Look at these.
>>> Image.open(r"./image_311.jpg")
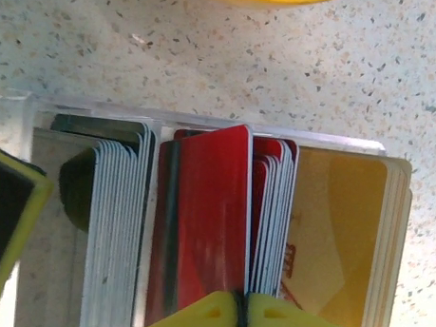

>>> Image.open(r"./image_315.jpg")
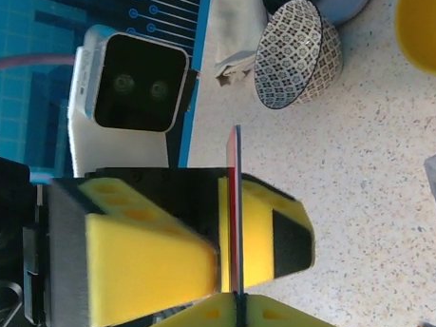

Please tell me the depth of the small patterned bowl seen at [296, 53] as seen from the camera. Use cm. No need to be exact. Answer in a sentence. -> Its depth is about 44 cm.
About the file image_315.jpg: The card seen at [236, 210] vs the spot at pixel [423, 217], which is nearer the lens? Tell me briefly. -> The card seen at [236, 210], it seems.
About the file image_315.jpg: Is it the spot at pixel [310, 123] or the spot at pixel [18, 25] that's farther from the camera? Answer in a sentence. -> The spot at pixel [18, 25] is further away.
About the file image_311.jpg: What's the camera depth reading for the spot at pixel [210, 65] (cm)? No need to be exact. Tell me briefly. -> Maybe 16 cm.
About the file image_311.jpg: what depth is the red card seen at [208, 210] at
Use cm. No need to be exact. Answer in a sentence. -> I'd say 10 cm.
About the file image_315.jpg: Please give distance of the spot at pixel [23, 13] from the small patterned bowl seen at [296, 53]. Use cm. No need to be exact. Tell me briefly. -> Close to 52 cm.
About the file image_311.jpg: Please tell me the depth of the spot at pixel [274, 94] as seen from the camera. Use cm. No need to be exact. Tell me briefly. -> Looks like 17 cm.
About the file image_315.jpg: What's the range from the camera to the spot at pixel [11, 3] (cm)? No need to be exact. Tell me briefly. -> Roughly 68 cm.
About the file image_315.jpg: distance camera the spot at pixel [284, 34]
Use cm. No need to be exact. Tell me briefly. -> Roughly 43 cm from the viewpoint.
